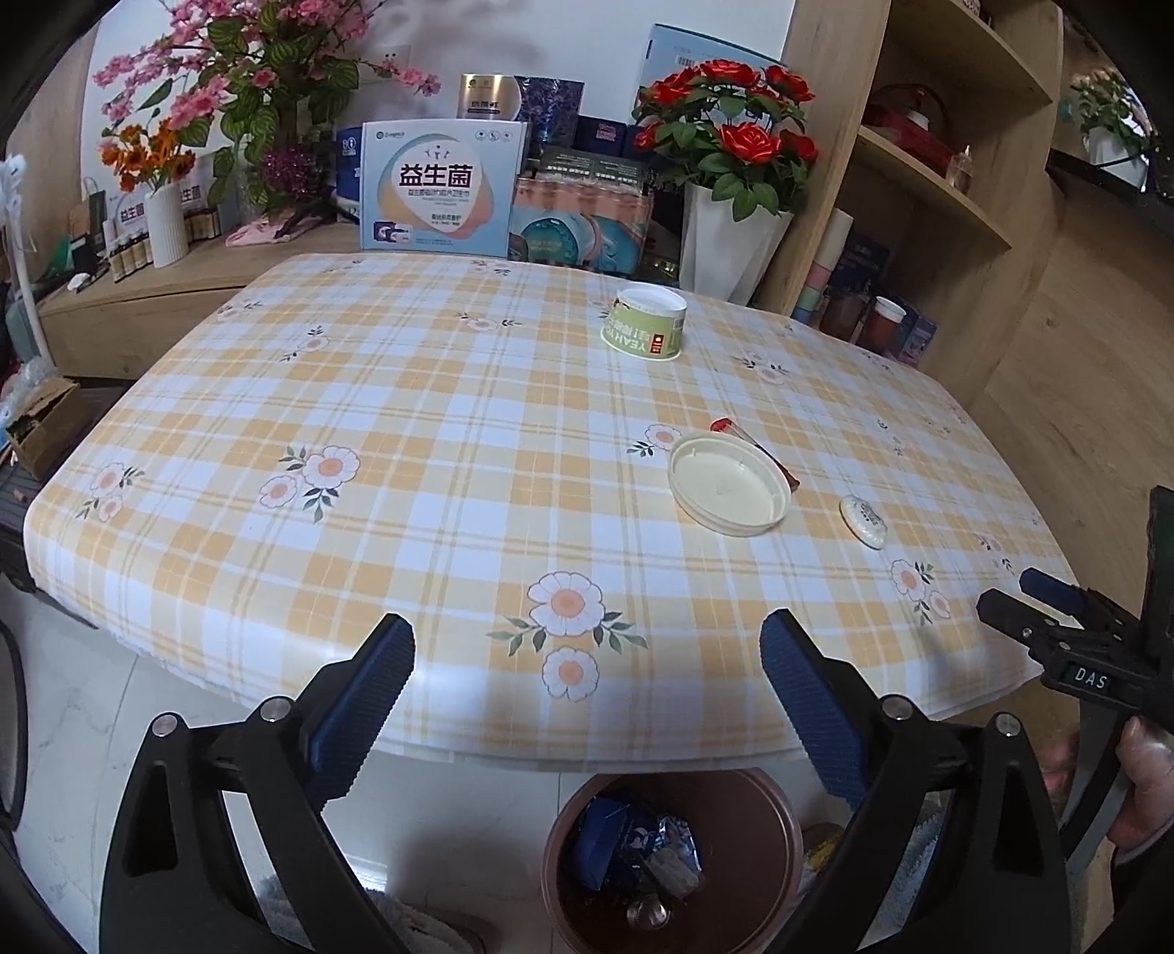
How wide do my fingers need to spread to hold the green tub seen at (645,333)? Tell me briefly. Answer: 7.6 cm
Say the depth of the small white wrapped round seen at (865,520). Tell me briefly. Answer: Its depth is about 30.1 cm.
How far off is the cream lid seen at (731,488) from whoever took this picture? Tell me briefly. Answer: Its depth is about 31.4 cm.
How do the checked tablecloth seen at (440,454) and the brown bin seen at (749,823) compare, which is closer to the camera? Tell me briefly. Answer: It's the checked tablecloth.
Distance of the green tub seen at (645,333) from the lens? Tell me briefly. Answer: The depth is 41.2 cm.
